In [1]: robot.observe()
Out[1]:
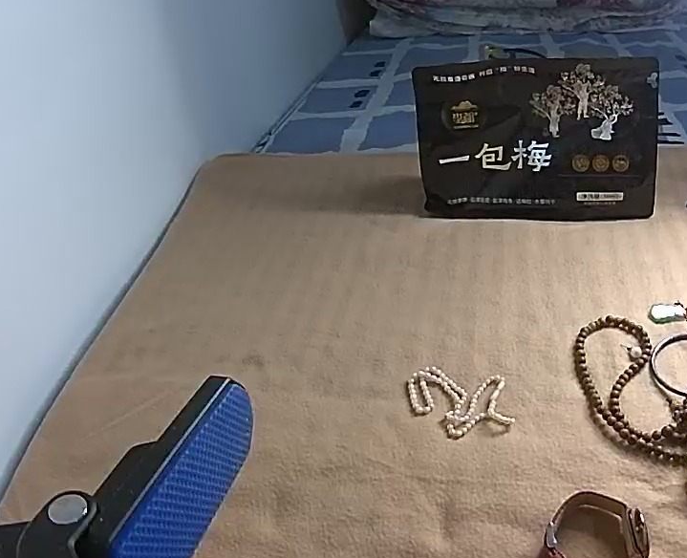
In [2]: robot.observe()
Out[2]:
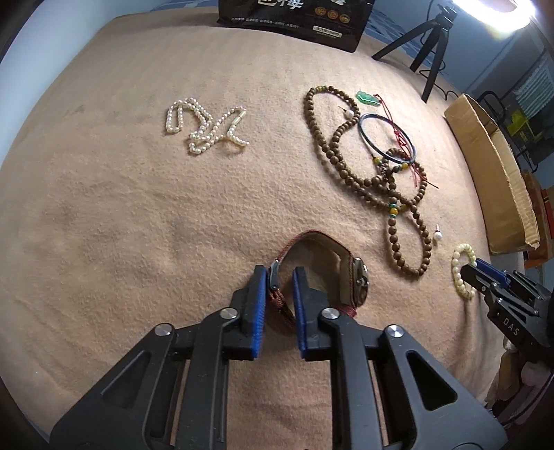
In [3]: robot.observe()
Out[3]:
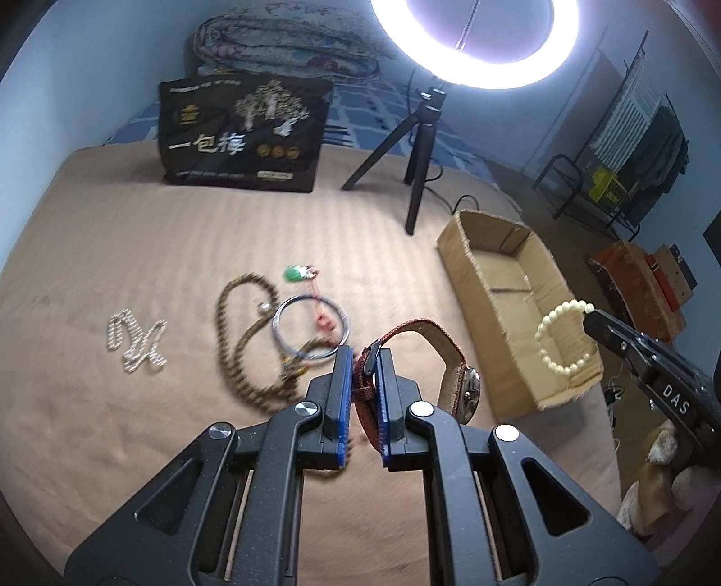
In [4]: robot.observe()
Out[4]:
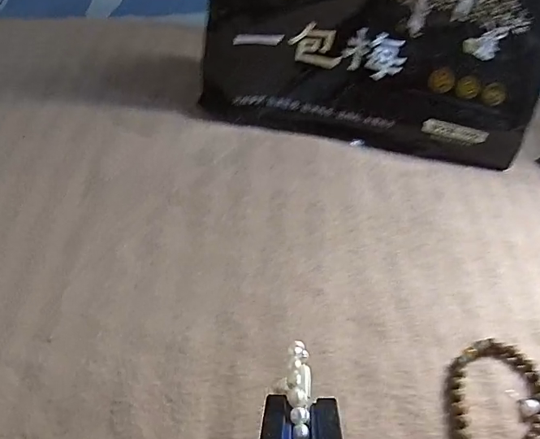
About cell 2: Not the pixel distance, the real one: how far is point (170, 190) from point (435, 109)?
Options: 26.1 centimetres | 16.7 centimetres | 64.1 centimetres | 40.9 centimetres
40.9 centimetres
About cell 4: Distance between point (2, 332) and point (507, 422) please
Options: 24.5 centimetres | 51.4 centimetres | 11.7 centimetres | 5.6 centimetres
24.5 centimetres
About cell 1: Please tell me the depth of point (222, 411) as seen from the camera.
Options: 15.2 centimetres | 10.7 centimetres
10.7 centimetres
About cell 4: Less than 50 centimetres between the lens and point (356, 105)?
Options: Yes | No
Yes
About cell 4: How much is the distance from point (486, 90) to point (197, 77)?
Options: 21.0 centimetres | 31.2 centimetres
21.0 centimetres
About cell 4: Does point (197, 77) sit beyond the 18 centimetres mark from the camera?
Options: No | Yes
Yes
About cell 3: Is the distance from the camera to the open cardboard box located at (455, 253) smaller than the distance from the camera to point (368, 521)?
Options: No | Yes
No
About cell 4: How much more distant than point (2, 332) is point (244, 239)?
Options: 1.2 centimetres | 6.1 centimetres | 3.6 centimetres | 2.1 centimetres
6.1 centimetres
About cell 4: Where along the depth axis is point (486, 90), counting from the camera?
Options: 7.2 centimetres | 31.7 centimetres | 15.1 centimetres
31.7 centimetres
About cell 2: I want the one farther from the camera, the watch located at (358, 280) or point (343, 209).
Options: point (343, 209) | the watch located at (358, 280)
point (343, 209)
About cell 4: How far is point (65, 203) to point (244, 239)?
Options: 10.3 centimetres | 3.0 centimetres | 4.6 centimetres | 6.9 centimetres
10.3 centimetres
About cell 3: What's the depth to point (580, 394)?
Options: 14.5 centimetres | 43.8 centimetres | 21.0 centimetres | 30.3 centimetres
21.0 centimetres
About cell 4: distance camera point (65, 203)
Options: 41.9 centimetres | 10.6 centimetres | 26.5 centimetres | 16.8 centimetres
26.5 centimetres
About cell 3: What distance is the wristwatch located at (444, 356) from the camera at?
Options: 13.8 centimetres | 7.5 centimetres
13.8 centimetres
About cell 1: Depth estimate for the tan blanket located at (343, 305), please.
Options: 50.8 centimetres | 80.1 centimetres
50.8 centimetres
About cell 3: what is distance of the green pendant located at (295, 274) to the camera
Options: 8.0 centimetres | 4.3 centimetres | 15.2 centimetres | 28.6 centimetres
28.6 centimetres
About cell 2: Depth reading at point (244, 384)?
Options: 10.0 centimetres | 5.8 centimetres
10.0 centimetres
